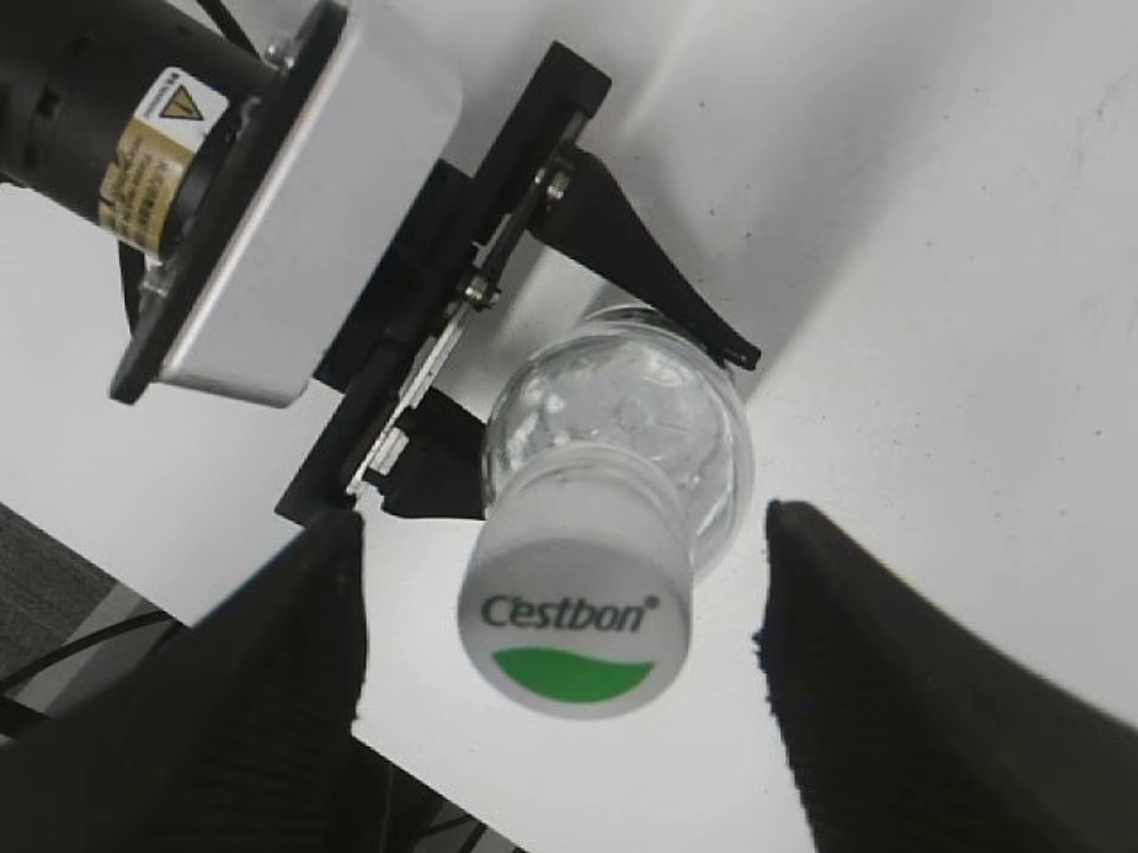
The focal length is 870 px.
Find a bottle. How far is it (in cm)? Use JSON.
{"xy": [617, 461], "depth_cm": 13.2}
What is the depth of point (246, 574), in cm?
34.1
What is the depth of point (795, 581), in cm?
10.3
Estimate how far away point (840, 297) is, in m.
0.274
